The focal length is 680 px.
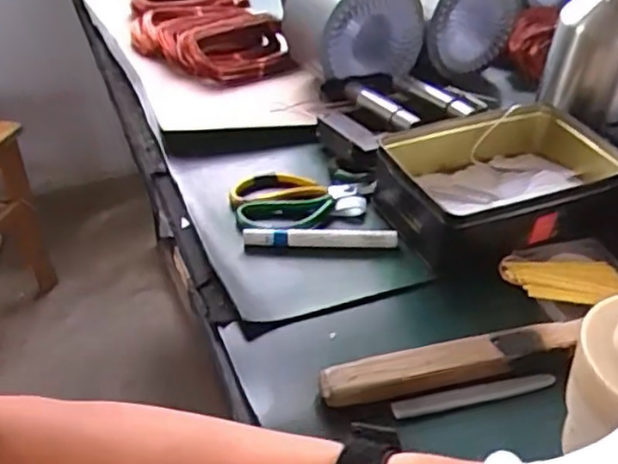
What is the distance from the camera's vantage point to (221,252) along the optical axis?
626 mm

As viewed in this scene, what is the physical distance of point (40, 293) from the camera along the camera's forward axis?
1.88 meters

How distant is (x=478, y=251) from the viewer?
23.67 inches

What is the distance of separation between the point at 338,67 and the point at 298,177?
9.52 inches

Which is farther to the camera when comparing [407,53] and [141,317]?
[141,317]

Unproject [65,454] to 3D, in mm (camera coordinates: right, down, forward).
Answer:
(-109, 100, 305)

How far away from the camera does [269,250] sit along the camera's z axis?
0.64 meters

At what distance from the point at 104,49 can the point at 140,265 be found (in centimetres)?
97.2

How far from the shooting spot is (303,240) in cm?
64.0

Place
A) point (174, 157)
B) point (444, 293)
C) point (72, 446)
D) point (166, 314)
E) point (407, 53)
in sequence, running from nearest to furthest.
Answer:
point (72, 446) < point (444, 293) < point (174, 157) < point (407, 53) < point (166, 314)

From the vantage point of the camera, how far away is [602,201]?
25.03 inches

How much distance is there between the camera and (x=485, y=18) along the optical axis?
945 millimetres

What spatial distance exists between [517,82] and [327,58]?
0.31 metres

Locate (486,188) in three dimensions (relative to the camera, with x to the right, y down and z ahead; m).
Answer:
(0.182, -0.044, 0.690)

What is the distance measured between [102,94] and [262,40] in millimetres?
985

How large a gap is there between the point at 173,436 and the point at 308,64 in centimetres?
71.4

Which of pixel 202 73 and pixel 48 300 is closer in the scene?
pixel 202 73

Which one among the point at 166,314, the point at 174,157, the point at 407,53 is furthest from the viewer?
the point at 166,314

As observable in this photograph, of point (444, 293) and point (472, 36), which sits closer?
point (444, 293)

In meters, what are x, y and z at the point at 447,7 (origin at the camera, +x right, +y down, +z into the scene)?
(0.184, -0.299, 0.900)

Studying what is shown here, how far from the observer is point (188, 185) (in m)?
0.73

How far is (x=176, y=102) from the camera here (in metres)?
0.96

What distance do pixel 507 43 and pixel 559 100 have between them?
0.721 feet
